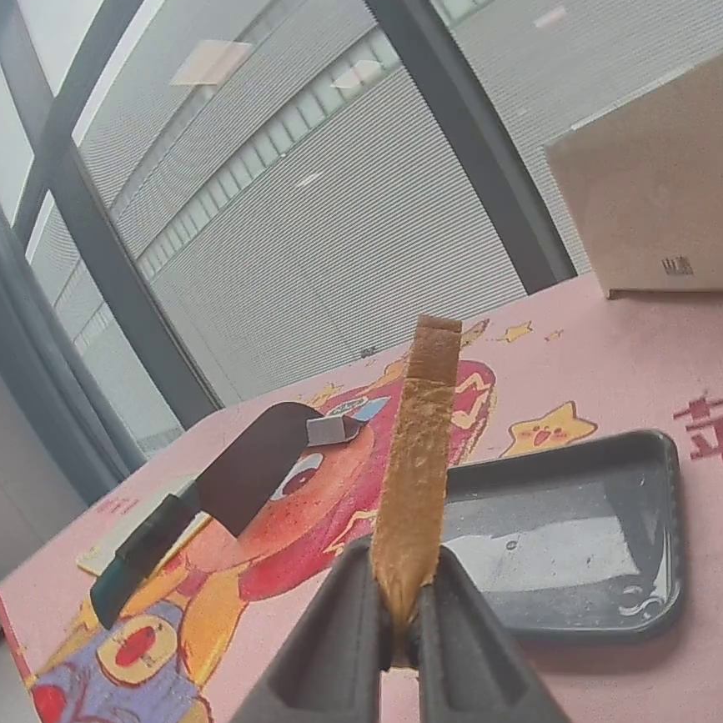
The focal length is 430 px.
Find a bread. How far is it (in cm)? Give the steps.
Location: (416, 466)
Edges: (384, 473), (446, 481)
Size in the image = √((446 - 384)² + (481 - 473)²) = 63 px
Actual size ≈ 1.2 cm
Depth = focal length · actual size / size in the image = 430 · 1.2 / 63 = 8.2 cm
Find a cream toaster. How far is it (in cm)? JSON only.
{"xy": [710, 178], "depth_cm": 23.6}
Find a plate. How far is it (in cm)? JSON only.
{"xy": [560, 530], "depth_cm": 18.0}
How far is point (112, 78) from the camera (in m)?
1.219
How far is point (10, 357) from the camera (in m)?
2.084
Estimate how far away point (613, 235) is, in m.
0.338
